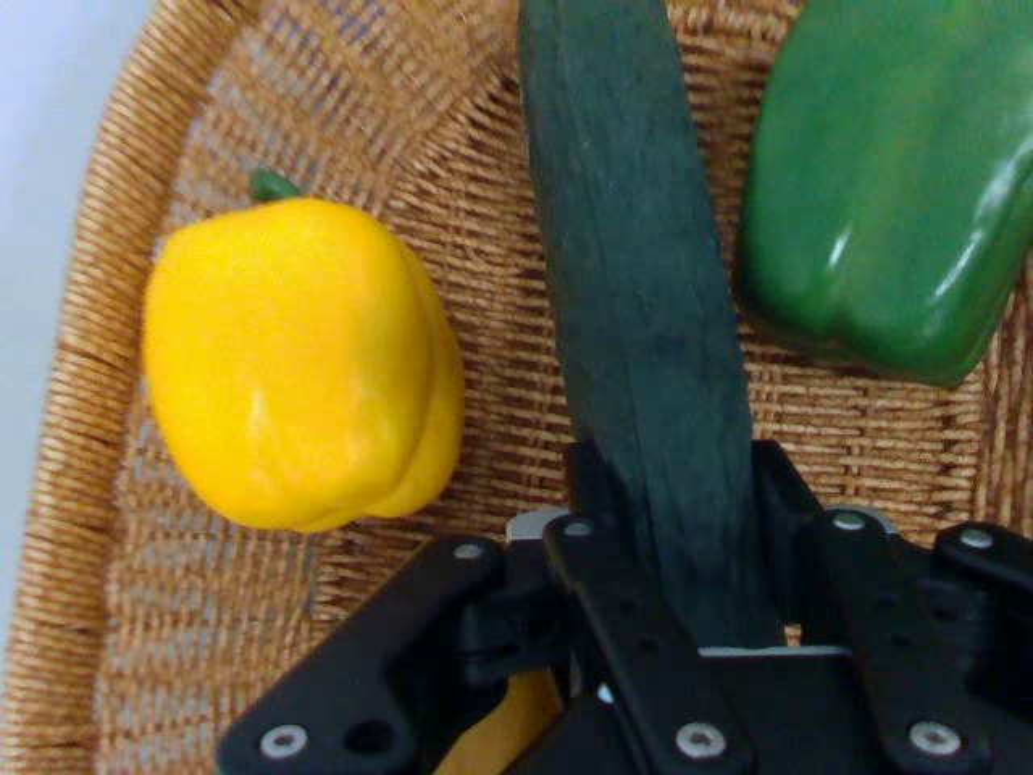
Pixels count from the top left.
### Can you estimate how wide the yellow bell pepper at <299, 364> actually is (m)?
The true width of the yellow bell pepper at <299, 364> is 0.075 m.

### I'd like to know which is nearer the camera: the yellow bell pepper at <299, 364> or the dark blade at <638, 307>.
Of the dark blade at <638, 307> and the yellow bell pepper at <299, 364>, the one nearer the lens is the dark blade.

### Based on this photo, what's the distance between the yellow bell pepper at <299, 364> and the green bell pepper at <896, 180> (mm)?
The estimated distance from the green bell pepper at <896, 180> to the yellow bell pepper at <299, 364> is 131 mm.

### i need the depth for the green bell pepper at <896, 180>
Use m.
From the lens, the green bell pepper at <896, 180> is about 0.193 m away.

